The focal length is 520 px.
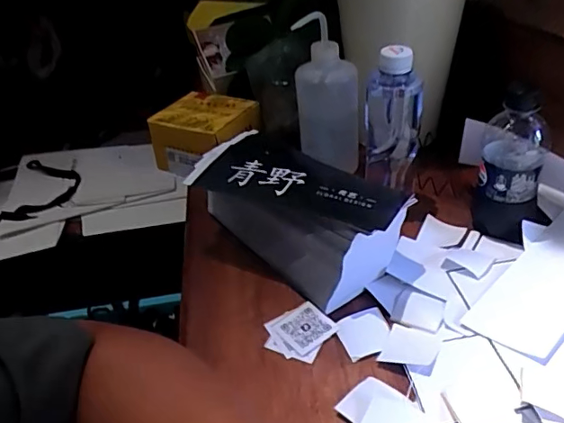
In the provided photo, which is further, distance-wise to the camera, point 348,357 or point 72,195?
point 72,195

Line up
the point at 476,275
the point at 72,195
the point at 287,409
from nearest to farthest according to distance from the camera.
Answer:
1. the point at 287,409
2. the point at 476,275
3. the point at 72,195

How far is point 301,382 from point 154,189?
2.495ft

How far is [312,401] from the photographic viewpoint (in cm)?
40.0

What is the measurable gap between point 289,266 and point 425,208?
18.8cm

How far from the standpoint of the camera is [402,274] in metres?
0.50

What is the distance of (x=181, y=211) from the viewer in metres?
1.03

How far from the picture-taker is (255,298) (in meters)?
0.50

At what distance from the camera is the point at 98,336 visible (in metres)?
0.40

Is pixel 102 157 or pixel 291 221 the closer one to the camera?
pixel 291 221

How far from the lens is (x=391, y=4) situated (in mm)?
606

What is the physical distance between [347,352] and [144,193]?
0.75m

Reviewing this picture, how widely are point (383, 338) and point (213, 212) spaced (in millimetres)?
257

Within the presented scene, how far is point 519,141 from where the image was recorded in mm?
497

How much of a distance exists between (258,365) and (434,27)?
0.47 meters

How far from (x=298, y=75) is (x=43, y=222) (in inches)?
26.93

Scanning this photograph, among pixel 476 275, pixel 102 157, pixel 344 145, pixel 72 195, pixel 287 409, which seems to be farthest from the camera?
pixel 102 157

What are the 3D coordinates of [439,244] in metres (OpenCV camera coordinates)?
(0.164, 0.034, 0.530)

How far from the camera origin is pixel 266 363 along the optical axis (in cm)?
44.1

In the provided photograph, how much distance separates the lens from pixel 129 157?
46.64 inches

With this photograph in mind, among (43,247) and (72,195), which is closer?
(43,247)

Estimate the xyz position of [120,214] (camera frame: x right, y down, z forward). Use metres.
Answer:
(-0.321, 0.006, 1.035)

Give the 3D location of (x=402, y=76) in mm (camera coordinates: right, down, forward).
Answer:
(120, -134, 509)
